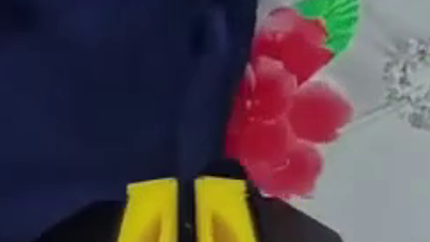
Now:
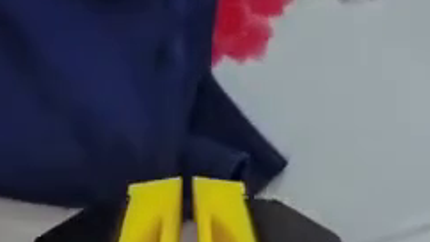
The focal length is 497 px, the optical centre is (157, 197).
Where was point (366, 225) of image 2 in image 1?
out of view
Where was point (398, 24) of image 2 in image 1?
out of view
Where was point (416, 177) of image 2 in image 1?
out of view
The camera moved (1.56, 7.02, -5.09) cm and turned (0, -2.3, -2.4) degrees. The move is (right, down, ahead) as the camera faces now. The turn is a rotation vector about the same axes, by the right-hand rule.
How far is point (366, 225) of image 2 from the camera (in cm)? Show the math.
Match in image 1: out of view, so can't triangulate
Depth ≈ 20.9 cm
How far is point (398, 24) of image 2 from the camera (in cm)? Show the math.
Match in image 1: out of view, so can't triangulate
Depth ≈ 20.4 cm
